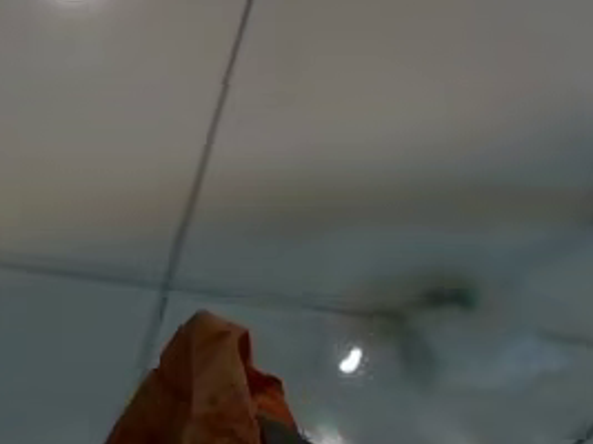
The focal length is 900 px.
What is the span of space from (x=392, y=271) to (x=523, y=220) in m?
0.141

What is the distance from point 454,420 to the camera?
97.3 cm

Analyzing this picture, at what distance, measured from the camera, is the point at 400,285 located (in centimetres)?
88.6

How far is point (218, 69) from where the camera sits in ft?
2.424

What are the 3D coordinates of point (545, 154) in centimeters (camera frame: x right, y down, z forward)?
(23.3, -6.2, 89.8)

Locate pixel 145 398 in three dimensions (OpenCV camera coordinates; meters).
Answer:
(-0.022, 0.026, 0.128)

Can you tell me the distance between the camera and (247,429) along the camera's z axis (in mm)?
91

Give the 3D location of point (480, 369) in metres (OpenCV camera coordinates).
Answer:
(0.192, 0.157, 0.958)

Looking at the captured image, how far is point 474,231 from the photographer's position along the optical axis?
2.942ft

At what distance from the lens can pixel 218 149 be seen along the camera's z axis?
0.766 m

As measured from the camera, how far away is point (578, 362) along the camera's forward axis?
100.8 cm

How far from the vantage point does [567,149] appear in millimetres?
905

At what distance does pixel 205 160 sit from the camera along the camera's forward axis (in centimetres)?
76.8
